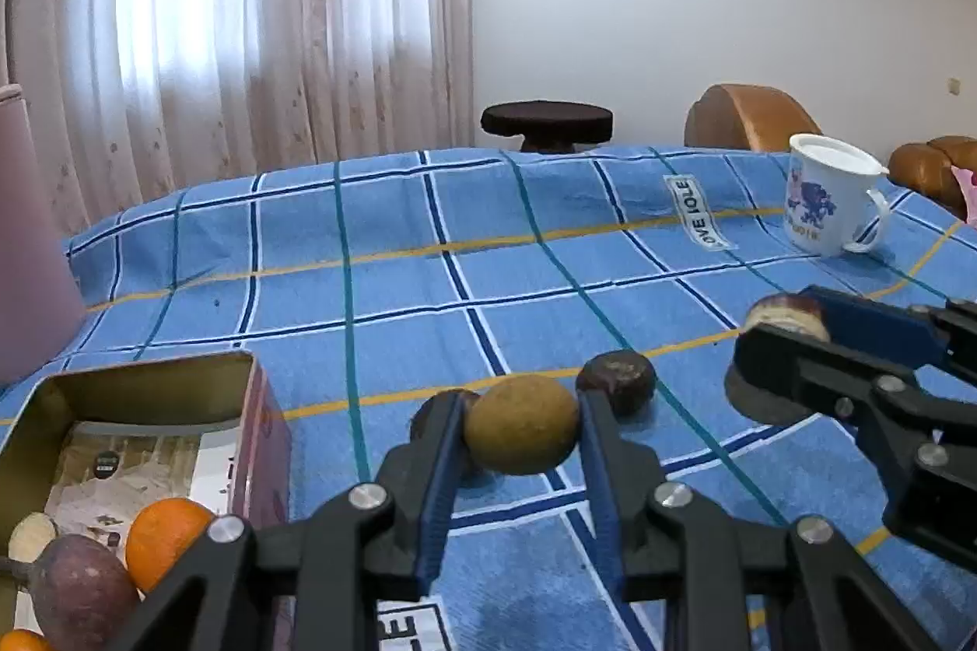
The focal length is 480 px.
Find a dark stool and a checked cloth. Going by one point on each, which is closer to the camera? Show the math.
Dark stool: at (546, 120), depth ~ 196.0 cm
Checked cloth: at (394, 298), depth ~ 31.5 cm
Depths: 31.5 < 196.0
Answer: checked cloth
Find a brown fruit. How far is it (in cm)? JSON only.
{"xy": [522, 432], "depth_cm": 10.6}
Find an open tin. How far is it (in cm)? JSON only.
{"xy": [145, 376], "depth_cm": 17.9}
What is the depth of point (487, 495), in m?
0.18
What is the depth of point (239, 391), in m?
0.20
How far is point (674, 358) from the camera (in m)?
0.26
